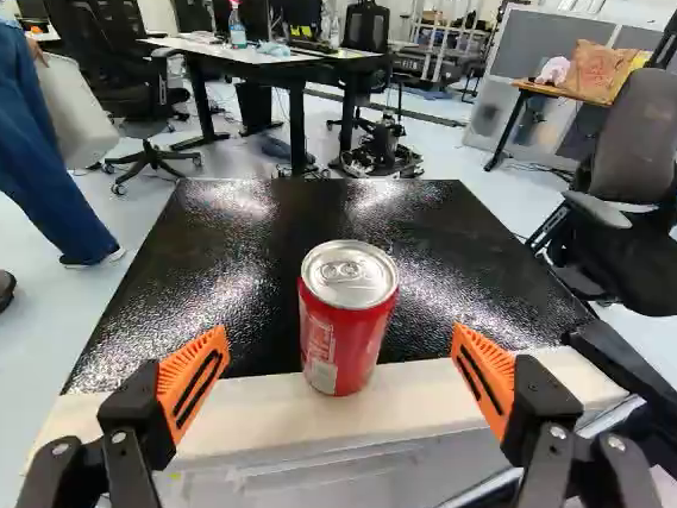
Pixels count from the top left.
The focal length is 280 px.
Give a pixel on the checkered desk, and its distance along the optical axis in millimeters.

not in this picture

What's the range from the camera to the desk at column 294, row 62 (millimeters)?

about 1459 mm

Where in the image do you see the red drink can, and how far from the camera (in millimeters)?

column 348, row 318, 144 mm

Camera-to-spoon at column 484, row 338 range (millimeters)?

no spoon visible

